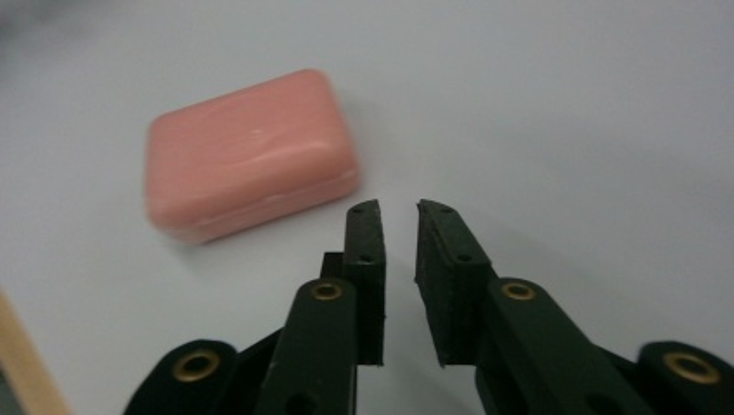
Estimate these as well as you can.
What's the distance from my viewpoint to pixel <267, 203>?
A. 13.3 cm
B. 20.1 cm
A. 13.3 cm
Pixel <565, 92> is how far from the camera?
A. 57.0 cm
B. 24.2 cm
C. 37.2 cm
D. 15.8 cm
D. 15.8 cm
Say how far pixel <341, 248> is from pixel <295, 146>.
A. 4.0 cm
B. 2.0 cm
A. 4.0 cm
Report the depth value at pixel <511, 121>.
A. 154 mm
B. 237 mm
A. 154 mm
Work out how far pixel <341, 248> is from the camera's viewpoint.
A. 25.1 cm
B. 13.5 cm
B. 13.5 cm
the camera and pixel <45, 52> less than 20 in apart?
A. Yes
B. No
A. Yes
